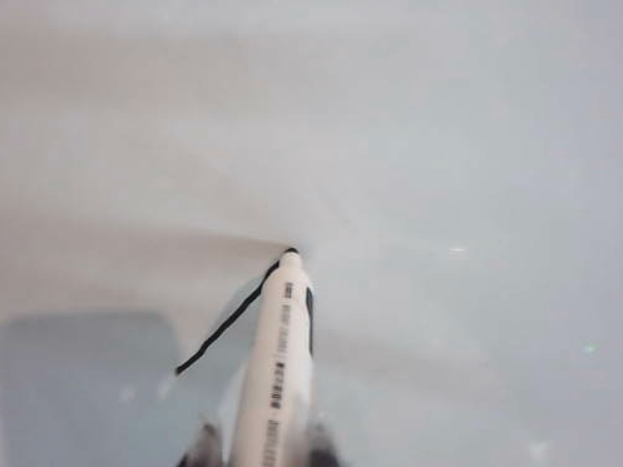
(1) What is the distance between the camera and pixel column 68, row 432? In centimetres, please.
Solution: 26 centimetres
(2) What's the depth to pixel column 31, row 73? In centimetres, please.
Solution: 23 centimetres
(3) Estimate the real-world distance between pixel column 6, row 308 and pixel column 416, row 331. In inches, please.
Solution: 8 inches
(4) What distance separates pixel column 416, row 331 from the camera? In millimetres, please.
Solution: 182 millimetres
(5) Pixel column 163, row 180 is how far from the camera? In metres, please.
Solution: 0.21 metres
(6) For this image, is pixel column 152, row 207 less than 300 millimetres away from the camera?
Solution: Yes
